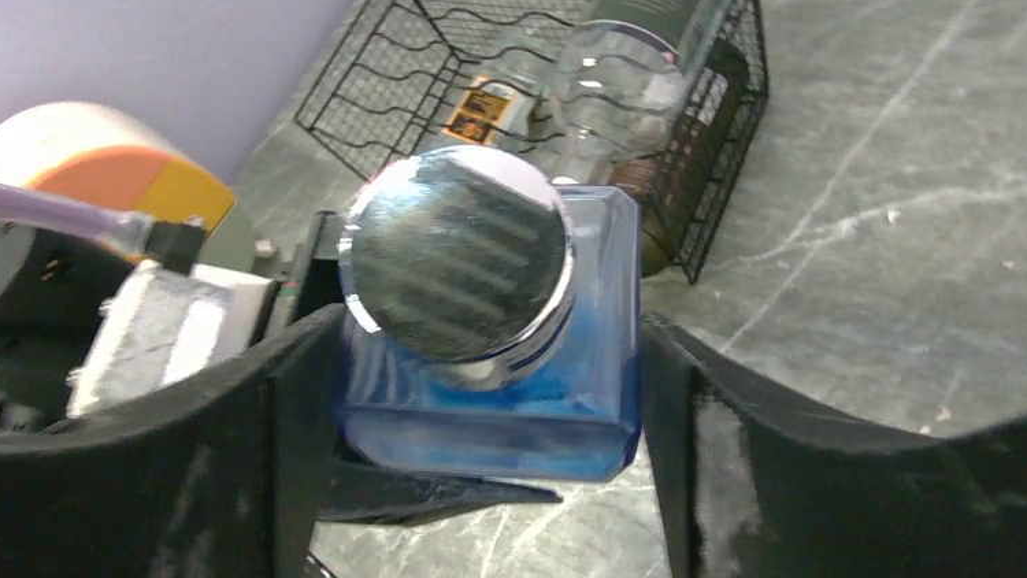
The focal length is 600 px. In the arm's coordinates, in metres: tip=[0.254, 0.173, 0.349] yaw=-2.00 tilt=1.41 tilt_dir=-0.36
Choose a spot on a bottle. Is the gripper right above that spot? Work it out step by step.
Bottle: at (492, 256)
Spot straight below the gripper: (494, 321)
Gap right in the image ≈ 0.018 m
Gap up in the image ≈ -0.006 m (measured in the arm's xy plane; from this camera angle, the point appears above the landing spot)
Image right, in the arm's axes = (cos(yaw), sin(yaw)) = (cos(-2.00), sin(-2.00)) = (-0.416, -0.909)
Image up, in the arm's axes = (-sin(yaw), cos(yaw)) = (0.909, -0.416)
Move = gap right · image right + gap up · image up = 0.018 · (-0.416, -0.909) + (-0.006) · (0.909, -0.416) = (-0.013, -0.014) m
Target = tip + move = (0.254, 0.173) + (-0.013, -0.014) = (0.241, 0.159) m
Distance to move = √((-0.013)² + (-0.014)²) = 0.019 m
Lined up (within 0.02 m)? 0.019 < 0.02, so yes
